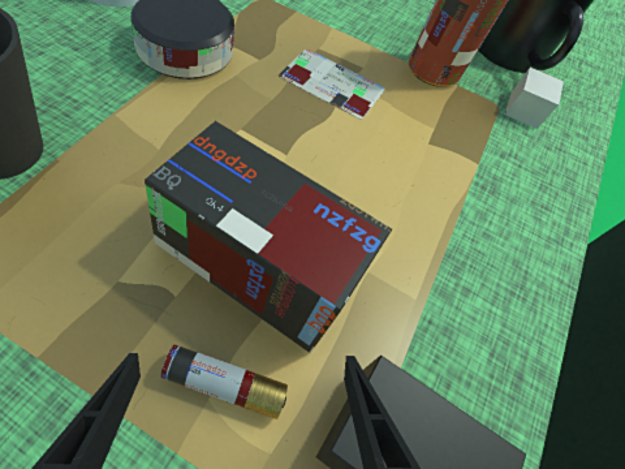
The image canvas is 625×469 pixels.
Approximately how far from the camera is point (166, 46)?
1.064ft

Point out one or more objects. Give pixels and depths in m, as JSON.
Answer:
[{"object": "box", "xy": [262, 232], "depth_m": 0.211}, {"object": "battery", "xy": [224, 381], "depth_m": 0.215}, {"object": "block", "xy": [534, 98], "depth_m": 0.399}, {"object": "can", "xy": [182, 37], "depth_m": 0.328}, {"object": "card", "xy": [332, 84], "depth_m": 0.390}]

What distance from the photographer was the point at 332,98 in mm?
380

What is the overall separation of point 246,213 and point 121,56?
0.237 meters

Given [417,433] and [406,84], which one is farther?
[406,84]

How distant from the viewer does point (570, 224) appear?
359 mm

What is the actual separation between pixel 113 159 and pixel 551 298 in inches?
12.75

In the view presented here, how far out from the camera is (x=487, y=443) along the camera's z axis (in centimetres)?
21.8

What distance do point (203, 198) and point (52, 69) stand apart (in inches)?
8.82

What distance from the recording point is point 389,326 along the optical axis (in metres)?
0.274

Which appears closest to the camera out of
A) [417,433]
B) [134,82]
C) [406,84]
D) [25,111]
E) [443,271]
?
[417,433]

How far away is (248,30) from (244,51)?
34 mm

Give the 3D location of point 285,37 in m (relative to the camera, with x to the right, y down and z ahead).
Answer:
(-0.027, -0.192, 0.416)

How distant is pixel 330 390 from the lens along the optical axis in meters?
0.243

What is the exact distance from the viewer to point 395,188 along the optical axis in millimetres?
338

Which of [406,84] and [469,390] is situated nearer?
[469,390]

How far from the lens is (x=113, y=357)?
225 mm

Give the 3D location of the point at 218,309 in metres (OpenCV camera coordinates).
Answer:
(-0.057, 0.045, 0.253)
